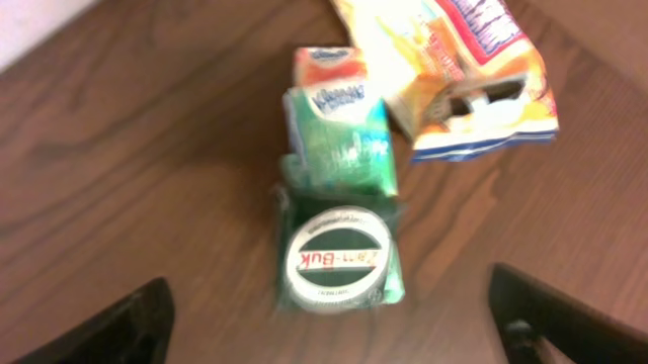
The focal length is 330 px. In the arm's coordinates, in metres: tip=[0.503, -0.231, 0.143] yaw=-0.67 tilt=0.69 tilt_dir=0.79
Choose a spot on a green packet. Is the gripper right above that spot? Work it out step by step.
Green packet: pixel (338, 276)
Spot straight below the gripper: (307, 285)
Gap right in the picture: about 0.016 m
Gap up in the picture: about 0.005 m
Picture right, in the arm's axes = (cos(yaw), sin(yaw)) = (cos(-0.67), sin(-0.67)) = (0.784, -0.621)
Picture up, in the arm's axes = (-sin(yaw), cos(yaw)) = (0.621, 0.784)
Move = gap right * picture right + gap up * picture up = 0.016 * (0.784, -0.621) + 0.005 * (0.621, 0.784) = (0.016, -0.006) m
New position = tip + move = (0.503, -0.231) + (0.016, -0.006) = (0.519, -0.237) m
Distance to move = sqrt(0.016^2 + (-0.006)^2) = 0.017 m
Lined up (within 0.02 m)? 0.017 < 0.02, so yes
